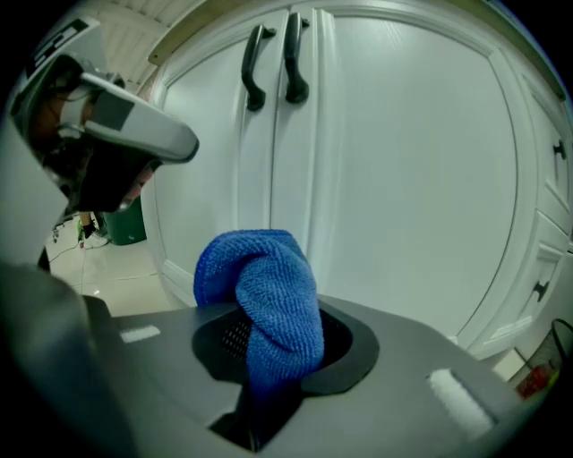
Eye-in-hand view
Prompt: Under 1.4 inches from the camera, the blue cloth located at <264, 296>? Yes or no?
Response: No.

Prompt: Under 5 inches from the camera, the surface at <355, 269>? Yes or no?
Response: Yes.

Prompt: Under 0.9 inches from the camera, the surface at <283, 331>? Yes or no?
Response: No.

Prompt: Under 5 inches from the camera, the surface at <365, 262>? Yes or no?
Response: Yes.

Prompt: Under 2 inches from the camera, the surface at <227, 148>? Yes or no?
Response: No.

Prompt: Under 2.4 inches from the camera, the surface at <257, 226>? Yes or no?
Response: No.

